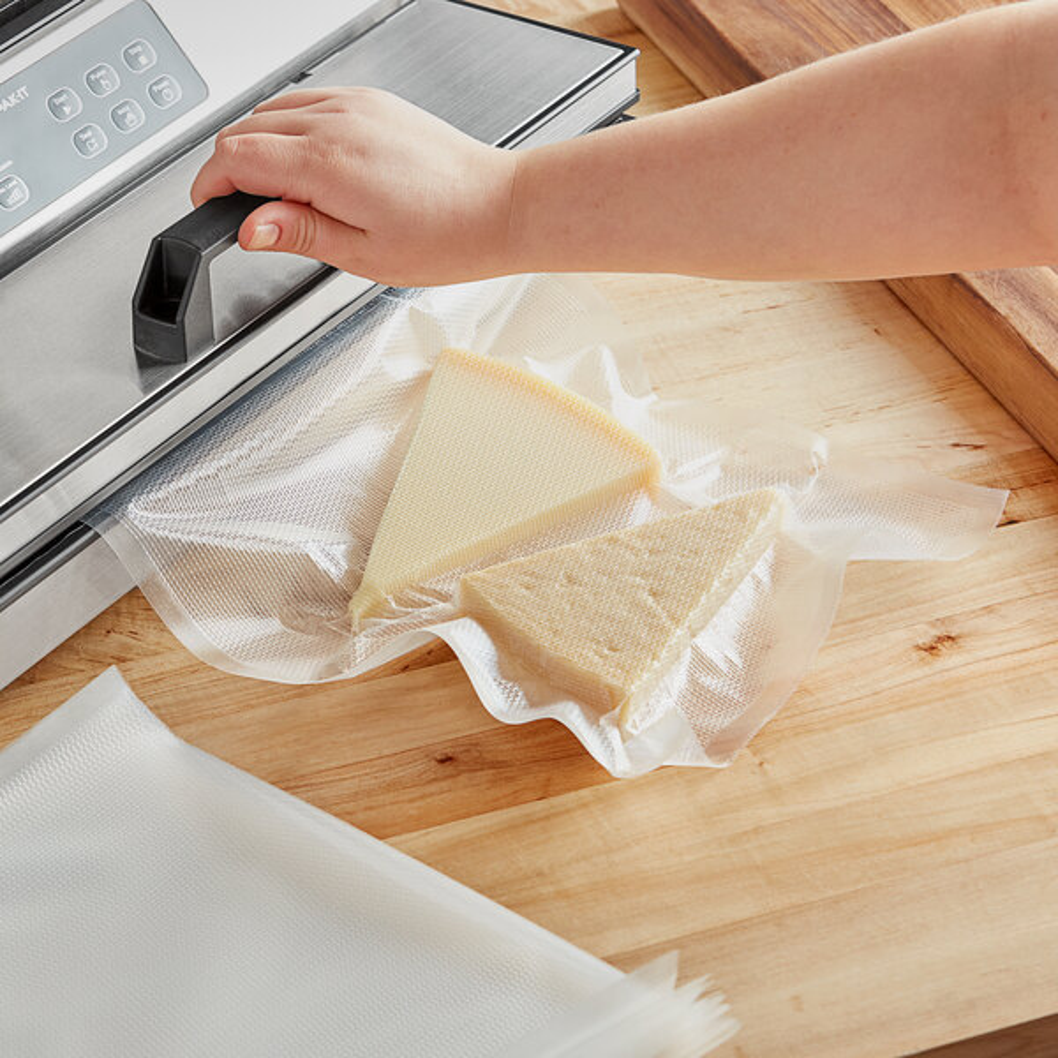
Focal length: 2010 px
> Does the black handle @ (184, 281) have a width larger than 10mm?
yes
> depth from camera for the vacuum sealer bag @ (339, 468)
The camera is 744mm from the vacuum sealer bag @ (339, 468).
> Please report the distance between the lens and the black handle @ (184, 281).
687mm from the camera.
